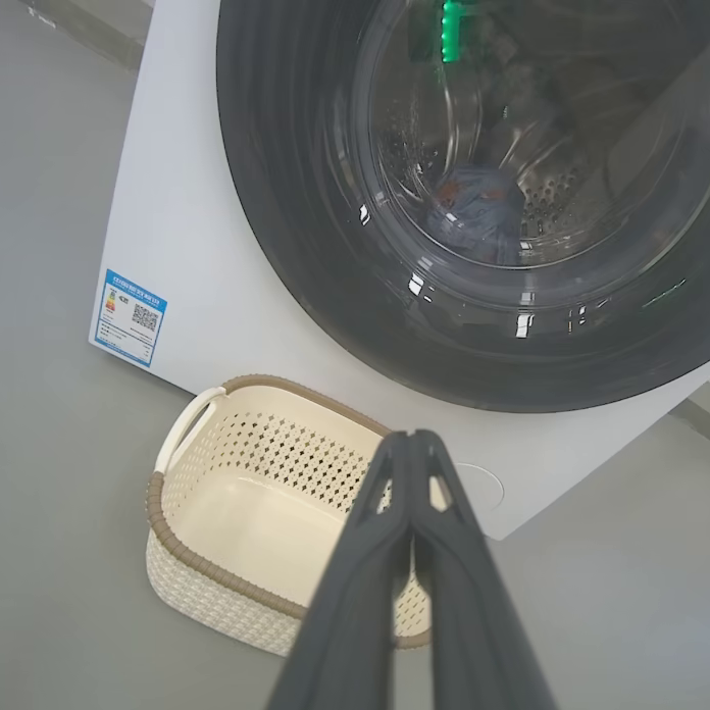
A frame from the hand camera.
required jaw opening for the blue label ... 7.1 cm.
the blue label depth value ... 53.7 cm.
